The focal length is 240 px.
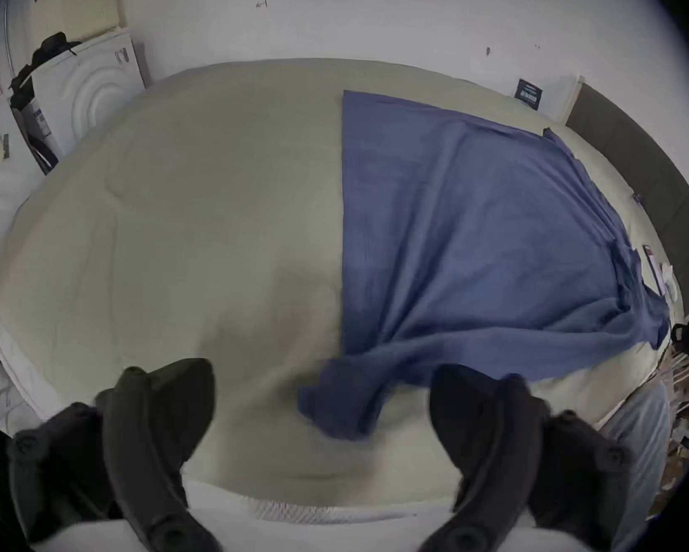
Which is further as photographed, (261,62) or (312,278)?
(261,62)

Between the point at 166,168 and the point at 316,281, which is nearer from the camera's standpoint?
the point at 316,281

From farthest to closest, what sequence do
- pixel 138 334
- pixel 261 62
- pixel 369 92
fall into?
pixel 261 62, pixel 369 92, pixel 138 334

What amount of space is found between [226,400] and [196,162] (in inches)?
10.55

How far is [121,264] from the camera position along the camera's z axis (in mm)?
156

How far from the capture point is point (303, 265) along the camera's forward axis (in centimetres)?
17.3

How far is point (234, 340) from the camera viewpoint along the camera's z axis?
142 mm

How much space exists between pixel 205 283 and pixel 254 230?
60mm

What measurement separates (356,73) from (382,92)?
20.1 cm

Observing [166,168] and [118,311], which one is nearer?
[118,311]

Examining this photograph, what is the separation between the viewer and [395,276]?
17.3 centimetres

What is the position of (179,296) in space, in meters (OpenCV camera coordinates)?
(-0.124, 0.018, 0.151)

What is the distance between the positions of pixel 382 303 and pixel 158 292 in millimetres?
174

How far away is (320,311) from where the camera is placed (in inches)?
6.19

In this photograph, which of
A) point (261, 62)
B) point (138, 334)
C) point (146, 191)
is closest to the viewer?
point (138, 334)

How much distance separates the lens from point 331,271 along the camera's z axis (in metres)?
0.173

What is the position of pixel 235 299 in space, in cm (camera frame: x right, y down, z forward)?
(-7.6, 1.7, 15.6)

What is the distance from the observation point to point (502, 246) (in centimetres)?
20.1

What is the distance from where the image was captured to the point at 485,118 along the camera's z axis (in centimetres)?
40.4

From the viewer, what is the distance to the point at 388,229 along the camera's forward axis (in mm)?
196

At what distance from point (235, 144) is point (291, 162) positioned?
0.309 ft

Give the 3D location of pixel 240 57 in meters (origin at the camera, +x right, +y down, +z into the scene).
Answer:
(-0.426, -0.930, 0.652)

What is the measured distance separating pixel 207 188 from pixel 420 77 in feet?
2.491
